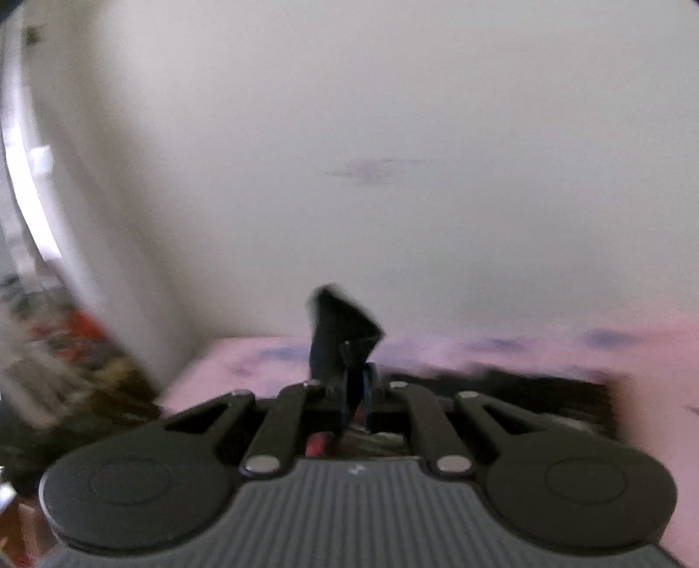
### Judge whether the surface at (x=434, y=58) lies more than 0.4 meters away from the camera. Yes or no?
no

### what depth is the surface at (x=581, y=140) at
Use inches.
around 7.4 inches

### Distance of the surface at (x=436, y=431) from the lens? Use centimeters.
around 6.9 centimeters

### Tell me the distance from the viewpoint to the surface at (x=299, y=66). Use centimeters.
around 25.4 centimeters

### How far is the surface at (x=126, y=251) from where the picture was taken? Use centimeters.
around 56.8 centimeters

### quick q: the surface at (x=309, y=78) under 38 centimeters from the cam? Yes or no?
yes

